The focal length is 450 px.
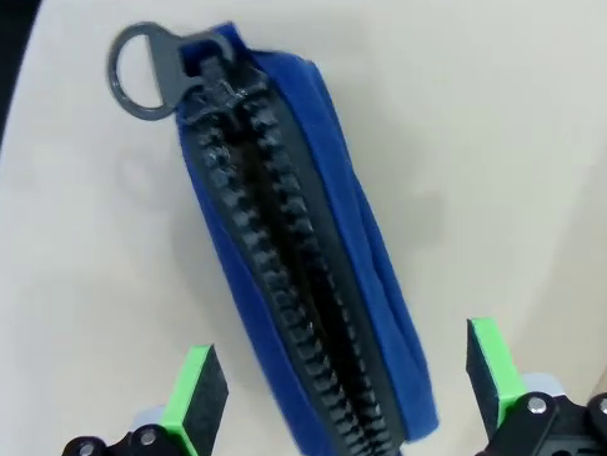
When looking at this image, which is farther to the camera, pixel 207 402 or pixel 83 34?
pixel 83 34

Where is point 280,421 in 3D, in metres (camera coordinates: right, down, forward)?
(-0.017, 0.130, 0.285)

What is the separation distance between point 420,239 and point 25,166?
0.801ft

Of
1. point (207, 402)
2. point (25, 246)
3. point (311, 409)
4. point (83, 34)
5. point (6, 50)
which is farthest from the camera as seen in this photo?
point (6, 50)

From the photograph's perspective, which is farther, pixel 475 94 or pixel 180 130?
pixel 475 94

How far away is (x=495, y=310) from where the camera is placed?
10.65 inches

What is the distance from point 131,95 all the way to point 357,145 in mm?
130

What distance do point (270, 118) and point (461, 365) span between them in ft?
0.71

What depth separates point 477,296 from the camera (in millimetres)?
268

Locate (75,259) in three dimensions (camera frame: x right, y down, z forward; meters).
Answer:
(-0.141, 0.020, 0.256)

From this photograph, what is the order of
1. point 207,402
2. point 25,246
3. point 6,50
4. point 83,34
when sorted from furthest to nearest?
1. point 6,50
2. point 25,246
3. point 83,34
4. point 207,402

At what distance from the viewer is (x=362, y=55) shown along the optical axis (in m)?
0.23

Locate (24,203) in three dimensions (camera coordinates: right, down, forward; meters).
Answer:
(-0.176, -0.014, 0.247)

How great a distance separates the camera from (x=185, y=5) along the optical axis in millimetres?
223

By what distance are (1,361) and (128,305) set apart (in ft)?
0.42

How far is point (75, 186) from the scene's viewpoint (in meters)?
0.25

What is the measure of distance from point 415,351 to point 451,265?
0.09 m

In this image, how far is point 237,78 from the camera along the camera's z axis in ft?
0.51

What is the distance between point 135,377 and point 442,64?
27.2 centimetres

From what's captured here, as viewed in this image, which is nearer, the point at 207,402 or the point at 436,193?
the point at 207,402

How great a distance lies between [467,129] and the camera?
0.24 m

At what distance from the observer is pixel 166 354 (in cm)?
27.2

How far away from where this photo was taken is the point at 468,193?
25.2 cm
